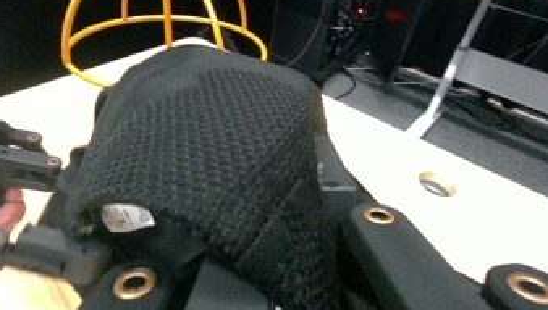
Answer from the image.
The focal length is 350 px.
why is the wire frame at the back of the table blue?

It's not blue, the wire frame is yellow.

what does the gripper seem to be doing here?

handling a piece of fabric

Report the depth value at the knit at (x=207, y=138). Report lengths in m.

0.068 metres

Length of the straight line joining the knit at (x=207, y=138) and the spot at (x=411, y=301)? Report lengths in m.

0.045 metres

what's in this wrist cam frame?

A black textured fabric item with a white tag is held up close by black gripper parts over a light tabletop, with a yellow wire frame behind it and cables on a grey floor in the background.

